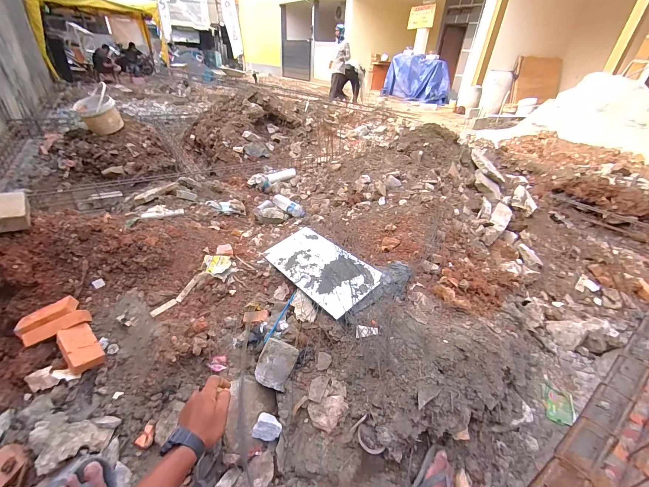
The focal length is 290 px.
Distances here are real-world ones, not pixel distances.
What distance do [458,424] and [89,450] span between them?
0.994 m

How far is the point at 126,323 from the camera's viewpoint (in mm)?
1009

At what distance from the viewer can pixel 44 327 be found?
950 mm

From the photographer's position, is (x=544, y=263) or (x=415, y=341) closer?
(x=415, y=341)

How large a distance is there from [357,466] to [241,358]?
1.488 ft

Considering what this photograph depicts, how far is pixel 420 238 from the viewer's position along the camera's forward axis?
127.6 centimetres

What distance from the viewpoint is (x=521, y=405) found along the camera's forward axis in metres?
1.011

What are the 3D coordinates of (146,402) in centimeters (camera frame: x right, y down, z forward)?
(-52.1, 46.7, 85.1)

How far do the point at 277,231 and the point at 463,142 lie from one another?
1525mm

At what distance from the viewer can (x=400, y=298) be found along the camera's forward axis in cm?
97.9

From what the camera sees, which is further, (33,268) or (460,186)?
(460,186)

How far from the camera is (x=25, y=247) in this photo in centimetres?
106.3

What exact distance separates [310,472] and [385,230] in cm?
91.4

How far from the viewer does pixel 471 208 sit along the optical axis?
184.6 cm

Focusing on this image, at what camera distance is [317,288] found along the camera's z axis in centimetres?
105.6

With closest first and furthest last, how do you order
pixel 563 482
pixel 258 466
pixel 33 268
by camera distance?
pixel 258 466 < pixel 563 482 < pixel 33 268

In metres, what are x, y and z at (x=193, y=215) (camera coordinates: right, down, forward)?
(-0.712, -0.151, 1.576)

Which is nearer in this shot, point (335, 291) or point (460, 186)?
point (335, 291)

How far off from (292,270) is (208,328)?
1.200 feet

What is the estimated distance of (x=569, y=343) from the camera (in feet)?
4.603

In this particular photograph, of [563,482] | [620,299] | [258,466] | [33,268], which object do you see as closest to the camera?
[258,466]

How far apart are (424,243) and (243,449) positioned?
38.24 inches

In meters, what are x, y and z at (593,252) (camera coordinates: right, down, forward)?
(1.846, 0.060, 1.994)
